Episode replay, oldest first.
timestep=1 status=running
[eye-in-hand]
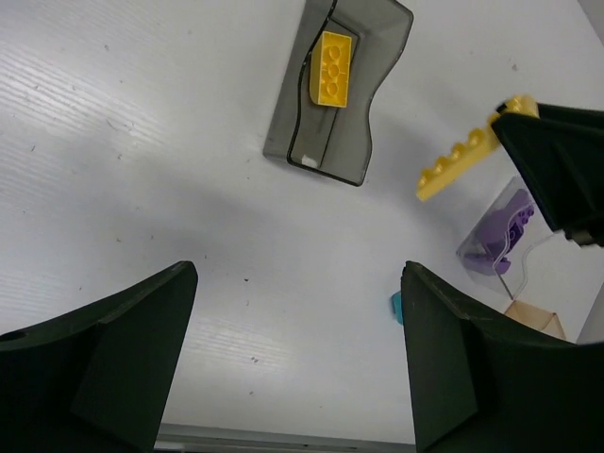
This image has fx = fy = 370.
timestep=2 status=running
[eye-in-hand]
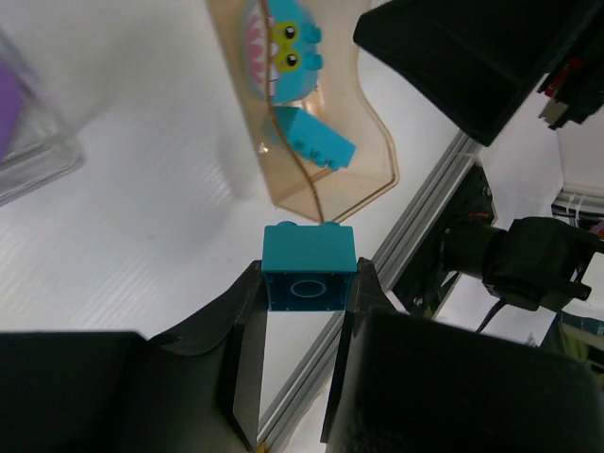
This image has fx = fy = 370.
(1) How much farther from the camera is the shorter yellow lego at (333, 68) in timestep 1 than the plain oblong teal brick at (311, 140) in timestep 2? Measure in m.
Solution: 0.082m.
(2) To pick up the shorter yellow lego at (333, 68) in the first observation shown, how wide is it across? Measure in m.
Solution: 0.038m.
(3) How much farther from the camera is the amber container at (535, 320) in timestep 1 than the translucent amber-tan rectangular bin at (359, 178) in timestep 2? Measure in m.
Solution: 0.284m.
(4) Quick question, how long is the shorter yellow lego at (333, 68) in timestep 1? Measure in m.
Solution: 0.065m.
